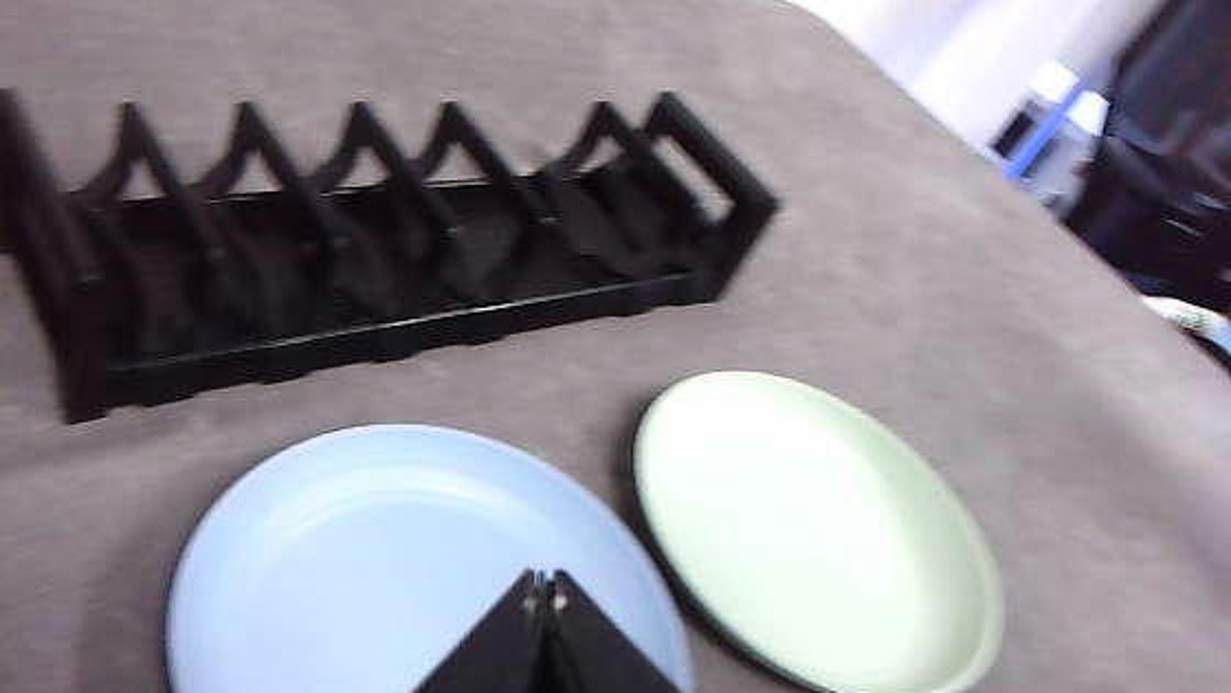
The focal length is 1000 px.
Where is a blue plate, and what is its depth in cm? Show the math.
Location: (387, 612)
Edges: (167, 649), (629, 531)
Size in the image = √((629 - 167)² + (649 - 531)²) = 477 px
Actual size ≈ 19.4 cm
Depth = focal length × actual size / size in the image = 1000 × 19.4 / 477 = 40.7 cm
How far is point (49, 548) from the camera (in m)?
0.369
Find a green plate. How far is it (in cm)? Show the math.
Location: (814, 531)
Edges: (665, 389), (965, 690)
Size in the image = √((965 - 665)² + (690 - 389)²) = 425 px
Actual size ≈ 20.3 cm
Depth = focal length × actual size / size in the image = 1000 × 20.3 / 425 = 47.8 cm
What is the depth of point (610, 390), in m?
0.546
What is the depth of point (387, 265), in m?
0.509
